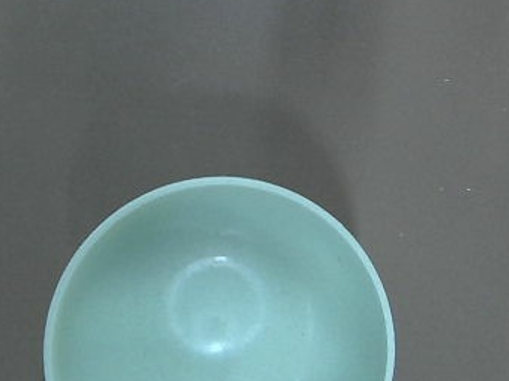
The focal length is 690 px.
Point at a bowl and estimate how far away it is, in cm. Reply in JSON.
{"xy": [219, 335], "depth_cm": 31.8}
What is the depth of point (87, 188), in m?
0.32
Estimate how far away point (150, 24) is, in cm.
32.1
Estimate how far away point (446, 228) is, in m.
0.33
